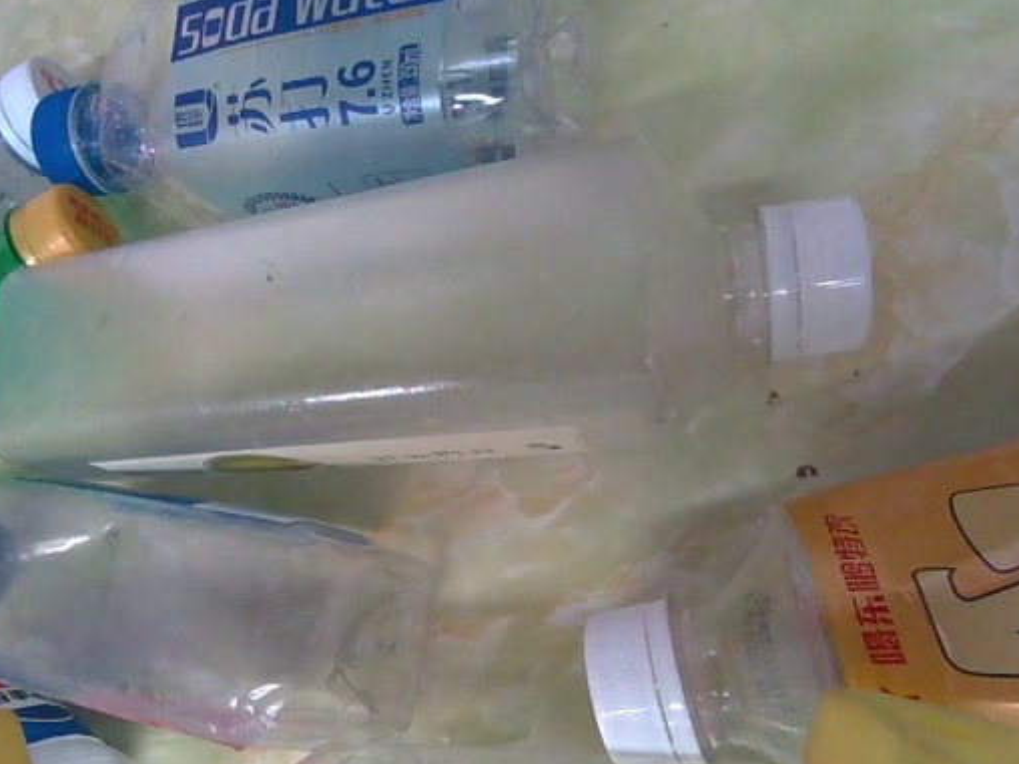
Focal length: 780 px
<question>Were this image turned on its side clockwise, would the white cap at pixel (817, 237) be shown below or above the frosted white-capped bottle at pixel (548, 301)?</question>
<answer>below</answer>
<question>Suppose a bug flipped the camera feed horizontally. Would the frosted white-capped bottle at pixel (548, 301) then show up to the left or right of the white cap at pixel (817, 237)?</question>
<answer>right</answer>
